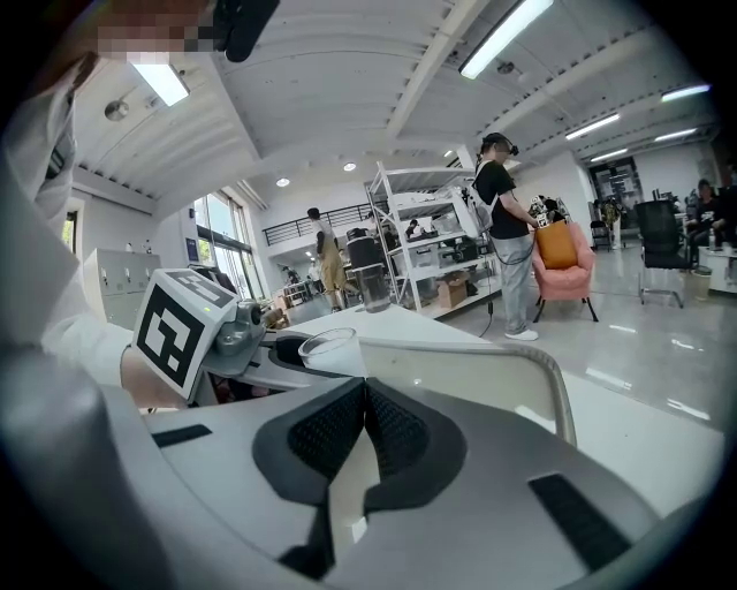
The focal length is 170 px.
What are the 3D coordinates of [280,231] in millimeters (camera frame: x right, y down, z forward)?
(-2828, -2043, 5157)

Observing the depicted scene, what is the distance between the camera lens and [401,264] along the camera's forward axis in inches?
88.84

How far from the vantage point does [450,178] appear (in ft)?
6.801

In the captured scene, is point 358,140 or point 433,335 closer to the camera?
point 433,335

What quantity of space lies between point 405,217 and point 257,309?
2405 millimetres

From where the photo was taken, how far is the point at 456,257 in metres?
2.156

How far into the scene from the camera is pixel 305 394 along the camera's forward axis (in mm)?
81

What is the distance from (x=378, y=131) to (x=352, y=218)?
11.249ft

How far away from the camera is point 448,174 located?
1953mm

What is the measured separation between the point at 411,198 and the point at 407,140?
44.33 inches

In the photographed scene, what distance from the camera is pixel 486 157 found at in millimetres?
983

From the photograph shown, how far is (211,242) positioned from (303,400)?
5505mm

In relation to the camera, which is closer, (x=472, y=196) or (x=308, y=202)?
(x=472, y=196)

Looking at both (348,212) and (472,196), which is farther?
(348,212)

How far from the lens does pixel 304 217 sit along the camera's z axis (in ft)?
16.949

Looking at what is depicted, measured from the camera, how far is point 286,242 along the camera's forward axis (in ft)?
17.239

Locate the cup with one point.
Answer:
(329,346)

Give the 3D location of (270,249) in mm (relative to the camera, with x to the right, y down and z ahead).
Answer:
(-3210, -1463, 5233)
